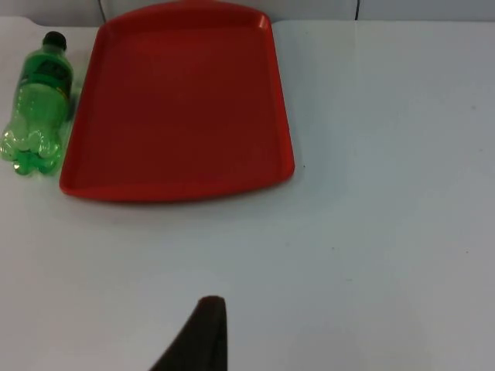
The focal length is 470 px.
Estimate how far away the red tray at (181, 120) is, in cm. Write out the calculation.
Real span: about 25.6 cm
Opposite edges: (77, 114), (281, 88)
Apparent span = sqrt((281 - 77)^2 + (114 - 88)^2) = 206 px
Depth = focal length * real span / apparent span = 470 * 25.6 / 206 = 58.4 cm
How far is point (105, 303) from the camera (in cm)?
42.8
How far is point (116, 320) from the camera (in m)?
0.417
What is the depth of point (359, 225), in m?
0.473
